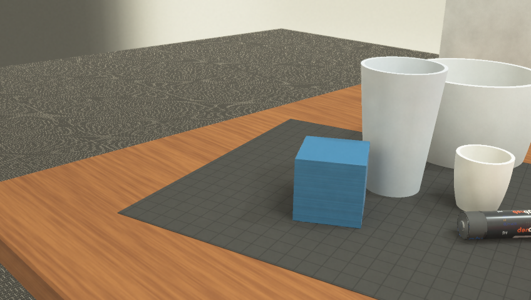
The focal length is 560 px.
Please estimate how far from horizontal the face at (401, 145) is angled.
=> About 84°.
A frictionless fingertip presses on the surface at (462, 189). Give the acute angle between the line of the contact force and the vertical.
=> About 81°.
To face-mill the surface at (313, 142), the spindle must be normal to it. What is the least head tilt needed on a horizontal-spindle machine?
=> About 90°.
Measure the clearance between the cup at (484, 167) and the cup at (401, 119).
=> About 2.3 cm.
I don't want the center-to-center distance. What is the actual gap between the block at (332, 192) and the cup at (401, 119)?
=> About 1.2 cm.
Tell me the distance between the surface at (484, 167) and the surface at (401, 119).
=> About 7.5 cm.
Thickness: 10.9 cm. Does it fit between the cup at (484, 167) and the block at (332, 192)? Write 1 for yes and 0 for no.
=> 0
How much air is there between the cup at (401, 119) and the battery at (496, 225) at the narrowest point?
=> About 6.4 cm.
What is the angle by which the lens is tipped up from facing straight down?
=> About 69°.
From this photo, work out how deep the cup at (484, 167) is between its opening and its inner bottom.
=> About 4.4 cm.
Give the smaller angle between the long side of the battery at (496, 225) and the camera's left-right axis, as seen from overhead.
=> About 5°.
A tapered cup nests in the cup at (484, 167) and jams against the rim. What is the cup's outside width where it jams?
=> About 4.0 cm.
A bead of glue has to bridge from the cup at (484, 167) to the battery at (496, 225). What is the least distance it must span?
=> About 2.1 cm.
